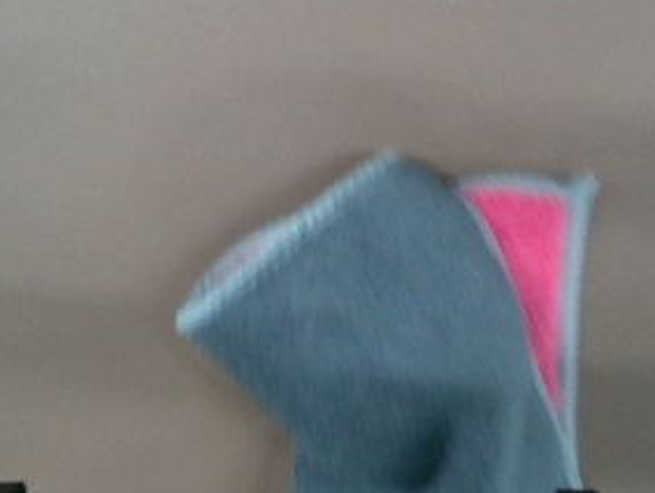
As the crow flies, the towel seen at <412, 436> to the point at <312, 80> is 4.3 inches.
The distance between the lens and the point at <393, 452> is 10.5 inches.
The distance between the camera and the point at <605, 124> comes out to 10.2 inches.
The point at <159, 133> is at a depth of 10.7 inches.
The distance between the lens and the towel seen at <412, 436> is 10.5 inches.
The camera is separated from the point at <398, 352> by 10.2 inches.
